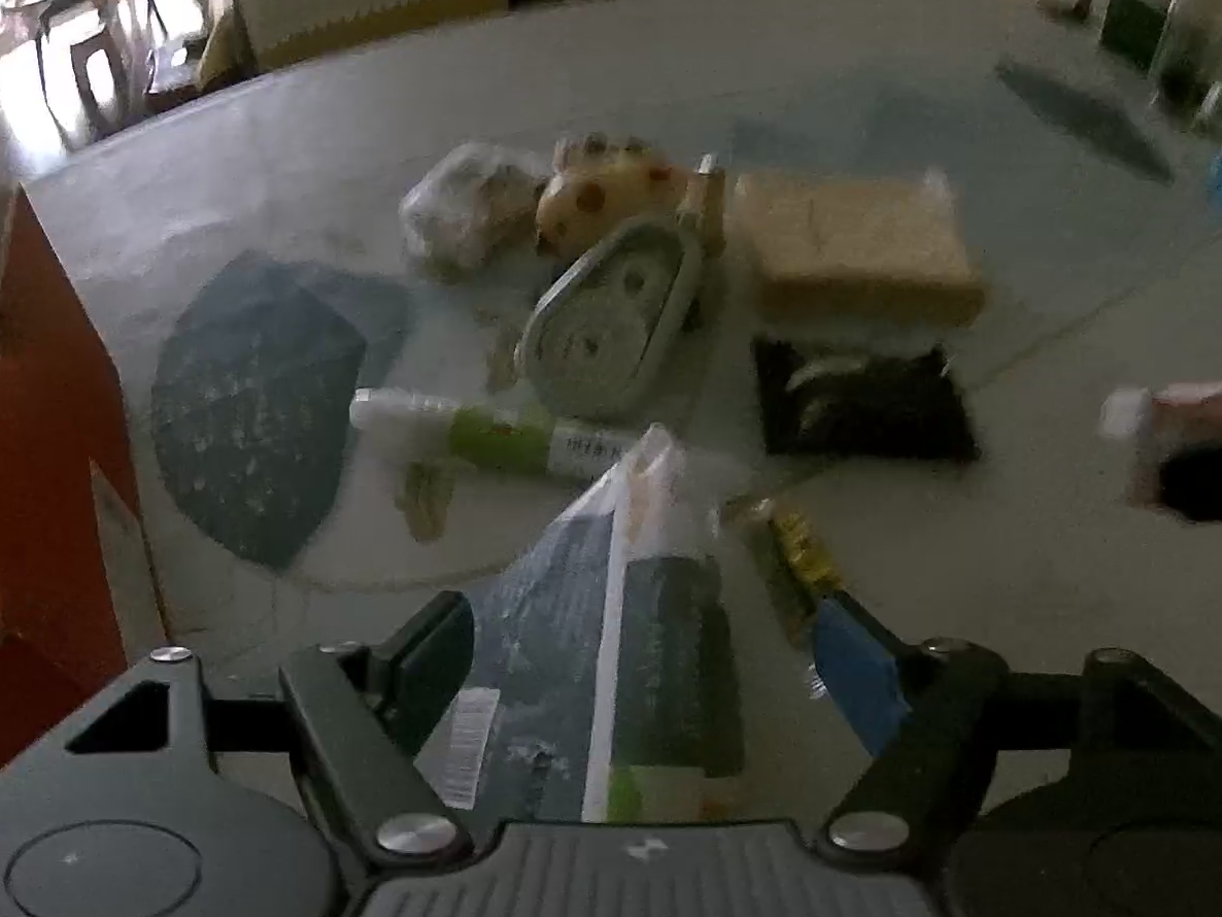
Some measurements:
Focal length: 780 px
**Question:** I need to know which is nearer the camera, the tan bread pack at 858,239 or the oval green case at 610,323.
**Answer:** The oval green case

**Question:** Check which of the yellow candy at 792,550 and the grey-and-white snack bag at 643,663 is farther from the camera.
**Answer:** The yellow candy

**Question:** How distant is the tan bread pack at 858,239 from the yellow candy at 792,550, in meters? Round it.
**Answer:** 0.16 meters

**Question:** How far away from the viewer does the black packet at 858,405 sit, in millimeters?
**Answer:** 257 millimeters

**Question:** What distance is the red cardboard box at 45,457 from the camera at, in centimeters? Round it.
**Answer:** 17 centimeters

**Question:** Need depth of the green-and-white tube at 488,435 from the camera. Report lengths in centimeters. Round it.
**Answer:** 25 centimeters

